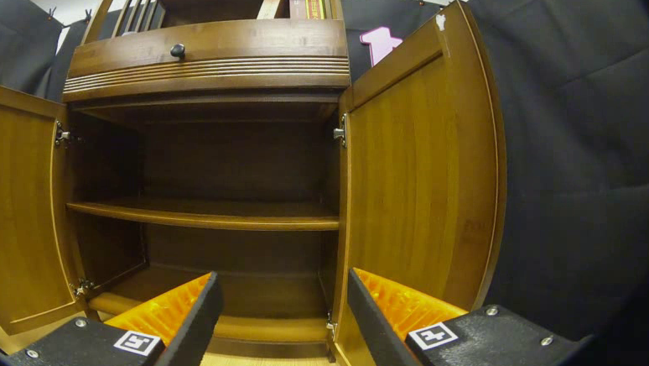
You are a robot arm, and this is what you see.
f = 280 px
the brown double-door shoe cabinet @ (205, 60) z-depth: 38 centimetres
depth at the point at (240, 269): 82 centimetres
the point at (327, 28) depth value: 41 centimetres
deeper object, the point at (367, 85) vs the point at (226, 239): the point at (226, 239)
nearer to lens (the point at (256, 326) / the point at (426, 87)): the point at (426, 87)
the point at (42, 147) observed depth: 30 centimetres
